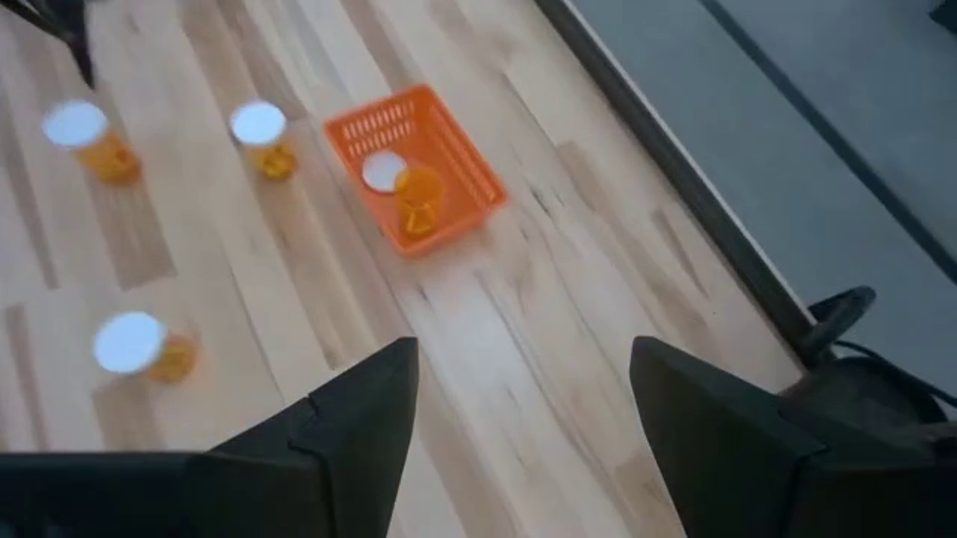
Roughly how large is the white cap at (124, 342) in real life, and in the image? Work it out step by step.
True size ≈ 4.7 cm
Endpoints: (94, 342), (163, 342)
Size in pixels = 163 − 94 = 69 px
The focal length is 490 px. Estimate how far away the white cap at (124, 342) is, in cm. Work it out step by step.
Distance = focal length × true size / size in pixels = 490 × 4.7 / 69 = 33.4 cm
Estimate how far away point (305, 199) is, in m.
0.475
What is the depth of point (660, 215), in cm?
51.3
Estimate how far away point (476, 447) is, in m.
0.406
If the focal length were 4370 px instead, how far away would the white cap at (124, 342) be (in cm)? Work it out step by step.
Distance = focal length × true size / size in pixels = 4370 × 4.7 / 69 = 297.7 cm
